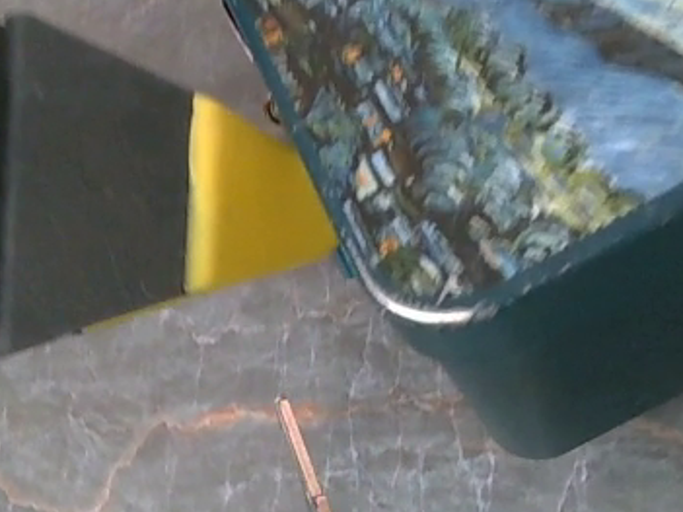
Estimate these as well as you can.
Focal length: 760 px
* **nearest pick (point (178, 168), point (102, 481)):** Point (178, 168).
* **estimated 3D distance, point (573, 511) to point (14, 320):** 13.0 cm.
* **camera depth of point (573, 511):** 17.6 cm.
* **point (185, 45) observed depth:** 34.6 cm.
